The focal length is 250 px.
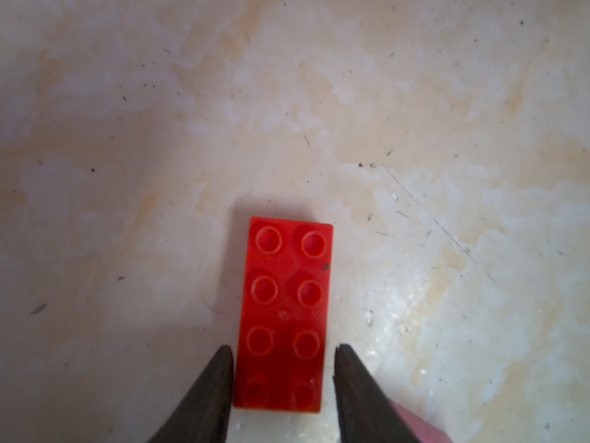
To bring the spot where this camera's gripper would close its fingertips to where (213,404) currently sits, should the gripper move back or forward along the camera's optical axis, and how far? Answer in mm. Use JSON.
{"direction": "back", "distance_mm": 26}

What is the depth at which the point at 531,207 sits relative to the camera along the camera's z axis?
12.0 cm

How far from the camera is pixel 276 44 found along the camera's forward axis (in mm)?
113

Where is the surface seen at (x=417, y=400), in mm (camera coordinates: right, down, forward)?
(52, 71, 109)

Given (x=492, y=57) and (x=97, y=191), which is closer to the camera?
(x=97, y=191)

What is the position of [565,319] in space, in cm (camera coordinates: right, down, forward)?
(12.1, 4.1, 11.8)

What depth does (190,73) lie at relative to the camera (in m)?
0.109

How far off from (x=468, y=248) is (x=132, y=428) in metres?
0.159

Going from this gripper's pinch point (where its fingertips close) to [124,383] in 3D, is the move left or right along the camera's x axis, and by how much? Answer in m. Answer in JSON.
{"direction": "left", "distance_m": 0.065}

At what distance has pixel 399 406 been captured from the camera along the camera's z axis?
10.8 centimetres

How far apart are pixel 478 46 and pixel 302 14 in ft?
0.281

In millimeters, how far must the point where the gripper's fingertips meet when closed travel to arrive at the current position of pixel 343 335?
28

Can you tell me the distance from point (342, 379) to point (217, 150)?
0.096 meters

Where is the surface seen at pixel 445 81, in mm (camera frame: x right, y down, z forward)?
(70, -62, 120)

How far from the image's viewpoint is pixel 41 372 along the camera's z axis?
9.5 centimetres

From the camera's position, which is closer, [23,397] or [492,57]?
[23,397]

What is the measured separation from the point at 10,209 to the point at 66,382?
0.232 feet

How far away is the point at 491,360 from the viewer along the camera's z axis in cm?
11.4

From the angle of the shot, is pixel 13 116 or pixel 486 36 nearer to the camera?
pixel 13 116

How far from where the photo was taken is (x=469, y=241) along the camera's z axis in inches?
4.58

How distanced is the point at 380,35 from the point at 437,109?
4.2 cm

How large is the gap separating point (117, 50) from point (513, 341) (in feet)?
0.702

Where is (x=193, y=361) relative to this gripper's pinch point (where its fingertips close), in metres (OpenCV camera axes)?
(-0.037, 0.005, 0.006)

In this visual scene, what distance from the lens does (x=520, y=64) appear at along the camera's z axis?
0.409 ft

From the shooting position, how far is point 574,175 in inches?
4.86
